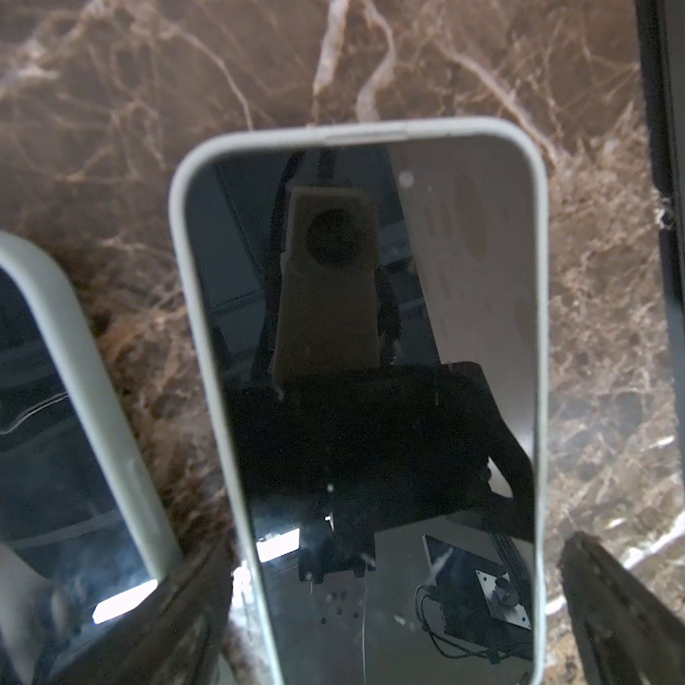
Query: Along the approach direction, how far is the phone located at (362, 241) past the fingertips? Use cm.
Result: 1.4cm
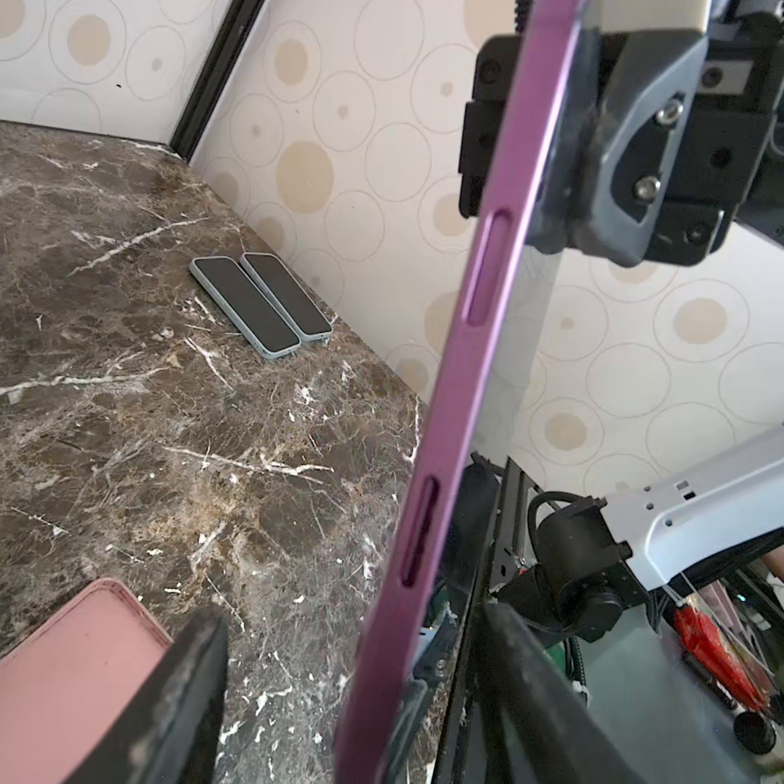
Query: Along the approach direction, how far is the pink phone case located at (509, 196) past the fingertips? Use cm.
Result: 1.7cm
